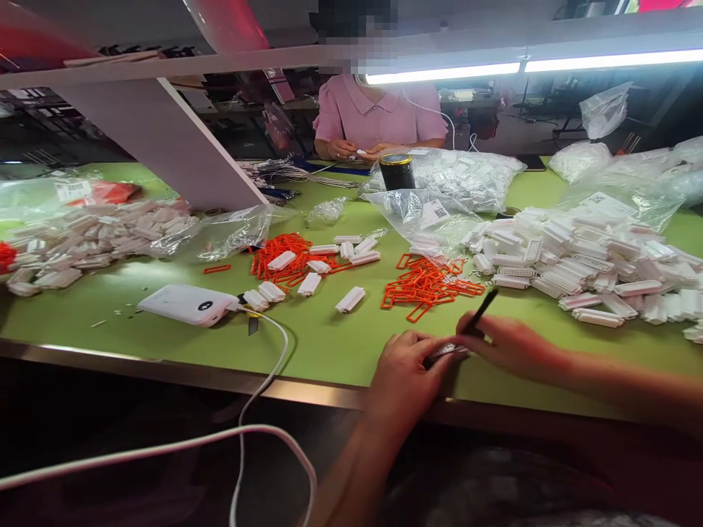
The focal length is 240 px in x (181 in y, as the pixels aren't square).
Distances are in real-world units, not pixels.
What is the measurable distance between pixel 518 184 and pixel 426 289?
581 millimetres

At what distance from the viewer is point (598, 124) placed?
17.82 inches

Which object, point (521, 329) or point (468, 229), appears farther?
point (468, 229)

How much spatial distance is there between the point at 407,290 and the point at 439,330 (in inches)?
3.89

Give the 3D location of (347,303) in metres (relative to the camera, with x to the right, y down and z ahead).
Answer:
(-0.005, 0.080, 0.384)

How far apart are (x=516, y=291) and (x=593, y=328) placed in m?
0.117

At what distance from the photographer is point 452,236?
45.6 centimetres

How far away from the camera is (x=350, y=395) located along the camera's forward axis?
0.316m

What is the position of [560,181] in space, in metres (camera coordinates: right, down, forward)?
(0.587, -0.318, 0.547)

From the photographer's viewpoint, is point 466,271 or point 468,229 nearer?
point 466,271

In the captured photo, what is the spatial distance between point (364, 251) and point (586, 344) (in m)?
0.400

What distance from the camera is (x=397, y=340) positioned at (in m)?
0.289

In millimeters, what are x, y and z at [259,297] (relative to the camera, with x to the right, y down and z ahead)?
(-143, 74, 457)

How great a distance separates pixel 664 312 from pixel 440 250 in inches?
13.02

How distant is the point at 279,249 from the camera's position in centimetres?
55.6

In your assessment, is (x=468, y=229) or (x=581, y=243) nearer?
(x=581, y=243)

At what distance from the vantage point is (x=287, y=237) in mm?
590

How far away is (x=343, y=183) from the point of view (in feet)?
2.566

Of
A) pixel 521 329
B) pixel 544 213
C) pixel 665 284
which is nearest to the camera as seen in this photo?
pixel 521 329

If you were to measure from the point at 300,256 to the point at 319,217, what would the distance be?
0.141 meters

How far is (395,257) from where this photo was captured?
1.505 ft

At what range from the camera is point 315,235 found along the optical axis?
0.609m

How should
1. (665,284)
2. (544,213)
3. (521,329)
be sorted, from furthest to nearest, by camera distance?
(544,213) → (665,284) → (521,329)
